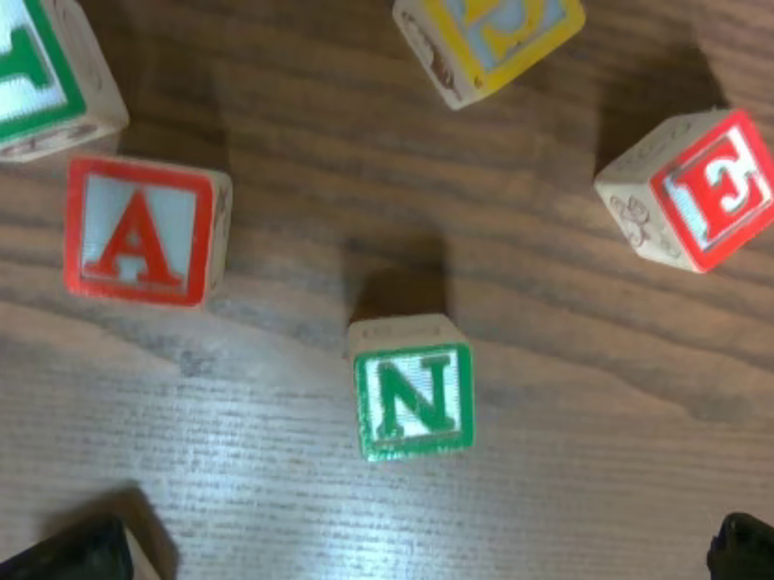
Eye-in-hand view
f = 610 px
<question>Is the cube seen at (2, 64) right of the gripper or left of it?</question>
<answer>Left</answer>
<question>How far ahead of your fingertips is the cube seen at (2, 64), counting only the way the gripper faces (inches)? Round it.</question>
<answer>2 in</answer>
